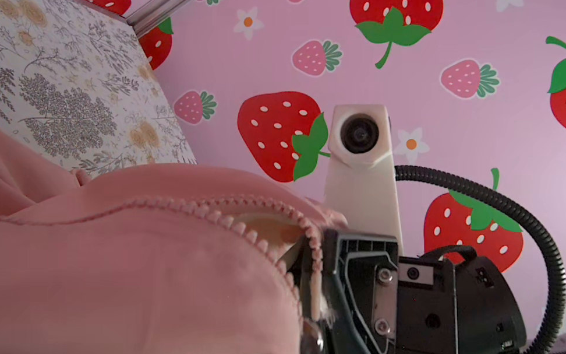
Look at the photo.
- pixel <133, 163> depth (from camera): 549 millimeters
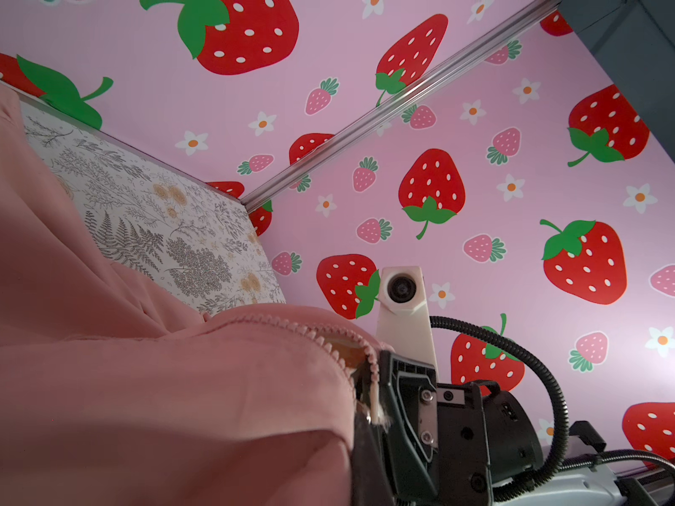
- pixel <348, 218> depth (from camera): 780 millimeters
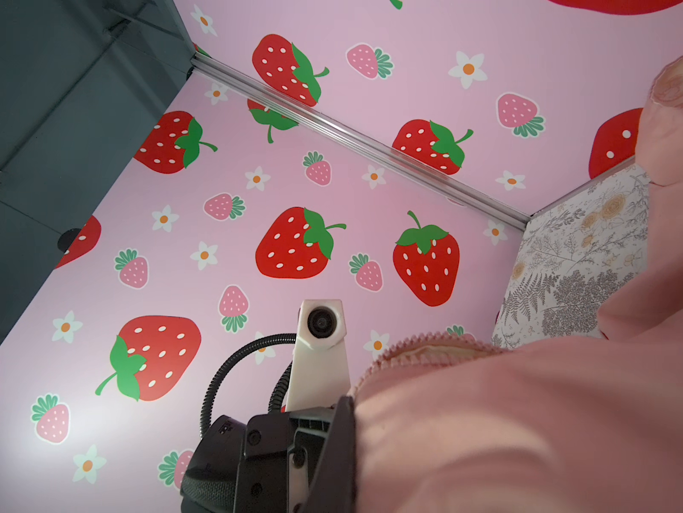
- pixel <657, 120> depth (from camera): 282 millimeters
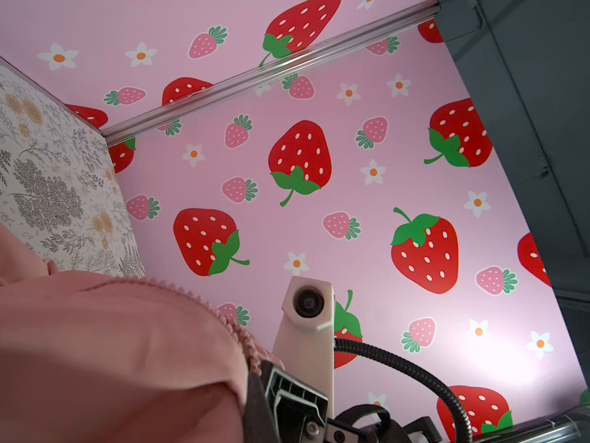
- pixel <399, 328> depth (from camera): 764 millimeters
